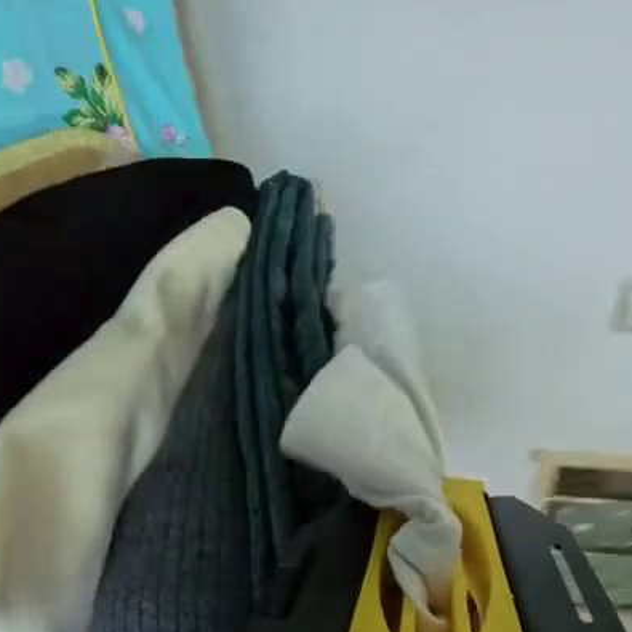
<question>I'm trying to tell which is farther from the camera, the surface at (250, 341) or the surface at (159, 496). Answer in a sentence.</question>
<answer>It would be the surface at (250, 341).</answer>
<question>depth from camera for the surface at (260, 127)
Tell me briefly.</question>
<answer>Approximately 1063 millimetres.</answer>
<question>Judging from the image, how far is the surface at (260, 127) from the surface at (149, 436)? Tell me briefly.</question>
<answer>About 968 millimetres apart.</answer>
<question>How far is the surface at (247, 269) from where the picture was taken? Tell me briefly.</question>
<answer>362 millimetres, roughly.</answer>
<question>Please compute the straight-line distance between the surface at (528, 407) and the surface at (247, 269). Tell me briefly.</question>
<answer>Around 1126 millimetres, point to point.</answer>
